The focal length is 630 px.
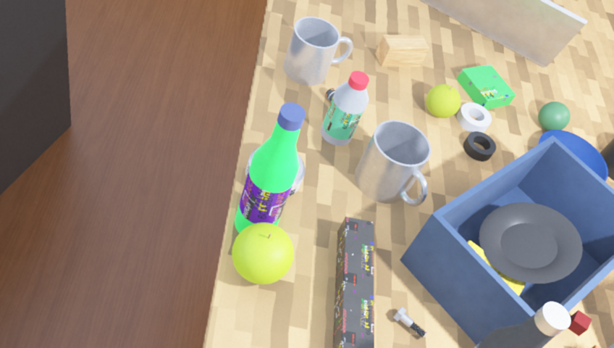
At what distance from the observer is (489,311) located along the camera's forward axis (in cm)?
82.4

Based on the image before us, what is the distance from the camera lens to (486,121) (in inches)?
44.90

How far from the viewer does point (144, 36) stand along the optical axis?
95.38 inches

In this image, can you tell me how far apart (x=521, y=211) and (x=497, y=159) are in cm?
17.4

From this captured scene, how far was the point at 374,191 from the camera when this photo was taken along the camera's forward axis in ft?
3.183

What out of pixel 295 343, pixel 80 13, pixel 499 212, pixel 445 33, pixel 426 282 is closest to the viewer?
pixel 295 343

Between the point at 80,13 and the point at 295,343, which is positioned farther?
the point at 80,13

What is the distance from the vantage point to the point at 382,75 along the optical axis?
1178 mm

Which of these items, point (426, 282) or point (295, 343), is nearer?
point (295, 343)

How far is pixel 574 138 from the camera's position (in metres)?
1.170

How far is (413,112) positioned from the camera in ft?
3.720

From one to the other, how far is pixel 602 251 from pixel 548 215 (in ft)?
0.436

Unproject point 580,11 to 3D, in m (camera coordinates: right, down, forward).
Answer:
(0.651, -0.387, 1.511)

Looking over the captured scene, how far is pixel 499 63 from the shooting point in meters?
1.294

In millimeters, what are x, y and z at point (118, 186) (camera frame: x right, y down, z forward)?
(-588, 40, 1977)

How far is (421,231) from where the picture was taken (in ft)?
2.840

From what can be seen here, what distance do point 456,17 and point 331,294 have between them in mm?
746

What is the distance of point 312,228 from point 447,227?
200 millimetres

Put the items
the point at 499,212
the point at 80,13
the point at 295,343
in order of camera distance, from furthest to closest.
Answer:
the point at 80,13 > the point at 499,212 > the point at 295,343

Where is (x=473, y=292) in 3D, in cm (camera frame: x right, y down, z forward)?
(21.8, 15.6, 83.4)

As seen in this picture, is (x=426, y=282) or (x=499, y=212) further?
(x=499, y=212)

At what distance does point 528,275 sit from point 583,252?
19.1 cm

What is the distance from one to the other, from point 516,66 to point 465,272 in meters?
0.629
